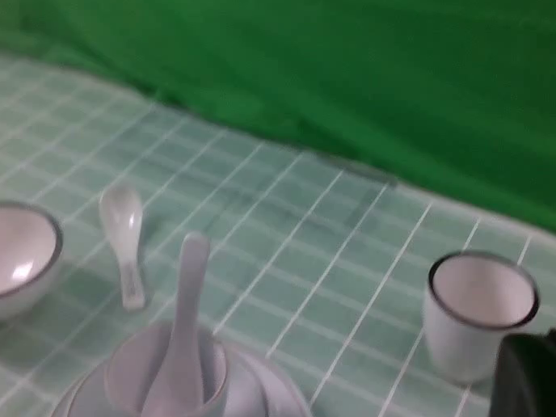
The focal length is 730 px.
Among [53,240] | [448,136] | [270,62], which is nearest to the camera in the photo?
[53,240]

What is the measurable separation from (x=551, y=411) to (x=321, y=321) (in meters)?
0.51

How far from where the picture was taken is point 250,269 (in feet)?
2.09

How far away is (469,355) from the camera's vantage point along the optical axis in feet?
1.72

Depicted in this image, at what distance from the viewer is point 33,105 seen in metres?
0.82

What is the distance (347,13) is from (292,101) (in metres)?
0.11

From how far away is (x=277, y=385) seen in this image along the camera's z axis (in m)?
0.53

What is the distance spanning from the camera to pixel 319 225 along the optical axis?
2.249 feet

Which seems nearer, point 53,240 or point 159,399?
point 159,399

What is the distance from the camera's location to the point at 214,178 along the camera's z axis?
2.408 feet

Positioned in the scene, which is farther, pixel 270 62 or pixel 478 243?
pixel 270 62

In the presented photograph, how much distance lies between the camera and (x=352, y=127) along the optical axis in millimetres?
746

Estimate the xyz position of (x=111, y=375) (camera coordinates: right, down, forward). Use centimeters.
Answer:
(-9.9, 10.0, 44.0)

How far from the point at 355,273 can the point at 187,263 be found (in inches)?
9.10

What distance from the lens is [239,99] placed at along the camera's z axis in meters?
0.80

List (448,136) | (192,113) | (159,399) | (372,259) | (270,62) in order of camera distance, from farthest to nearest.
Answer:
(192,113), (270,62), (448,136), (372,259), (159,399)

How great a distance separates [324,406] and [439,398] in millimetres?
86

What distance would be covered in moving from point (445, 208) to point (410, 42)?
6.45 inches

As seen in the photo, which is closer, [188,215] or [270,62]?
[188,215]

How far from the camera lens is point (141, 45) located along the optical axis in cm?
83.1

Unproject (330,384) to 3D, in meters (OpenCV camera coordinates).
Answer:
(0.039, 0.131, 0.548)

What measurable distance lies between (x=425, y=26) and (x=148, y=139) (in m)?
0.31

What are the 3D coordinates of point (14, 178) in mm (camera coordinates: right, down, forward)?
(-260, -30, 724)
